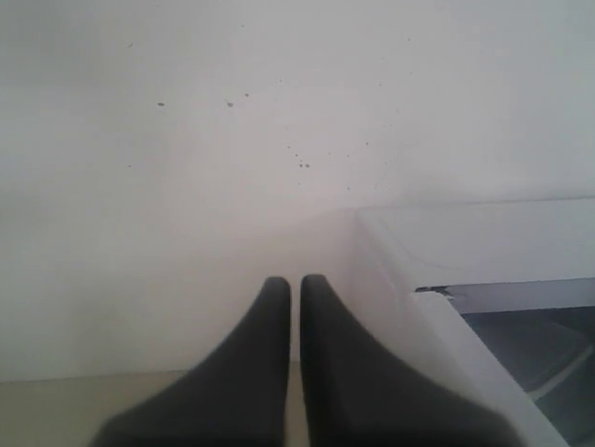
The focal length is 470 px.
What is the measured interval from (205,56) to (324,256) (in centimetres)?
31.9

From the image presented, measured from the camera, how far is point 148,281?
673 mm

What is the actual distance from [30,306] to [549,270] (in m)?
0.659

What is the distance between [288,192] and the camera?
0.648 m

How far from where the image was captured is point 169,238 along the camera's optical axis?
2.145ft

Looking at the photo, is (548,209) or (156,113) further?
(548,209)

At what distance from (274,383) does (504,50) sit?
65.3 centimetres

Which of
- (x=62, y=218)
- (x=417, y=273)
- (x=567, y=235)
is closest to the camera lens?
(x=417, y=273)

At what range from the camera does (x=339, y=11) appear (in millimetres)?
568

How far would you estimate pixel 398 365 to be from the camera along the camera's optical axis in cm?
7.5

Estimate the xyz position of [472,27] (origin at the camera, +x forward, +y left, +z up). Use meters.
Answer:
(0.592, -0.223, 0.251)

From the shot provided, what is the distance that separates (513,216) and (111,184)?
1.778 ft

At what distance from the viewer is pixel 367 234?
1.894 feet

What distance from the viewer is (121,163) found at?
2.009ft

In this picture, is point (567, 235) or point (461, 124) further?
point (461, 124)

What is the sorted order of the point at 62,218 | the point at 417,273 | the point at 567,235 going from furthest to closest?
the point at 62,218, the point at 567,235, the point at 417,273

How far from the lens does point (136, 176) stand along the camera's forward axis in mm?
620

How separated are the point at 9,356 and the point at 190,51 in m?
0.510

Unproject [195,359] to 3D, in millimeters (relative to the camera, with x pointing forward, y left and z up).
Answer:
(724, 154, -206)

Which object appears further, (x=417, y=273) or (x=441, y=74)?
(x=441, y=74)

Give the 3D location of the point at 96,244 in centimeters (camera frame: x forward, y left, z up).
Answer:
(64.7, 27.6, -2.8)

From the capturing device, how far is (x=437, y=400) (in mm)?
64

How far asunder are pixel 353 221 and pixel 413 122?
158 millimetres
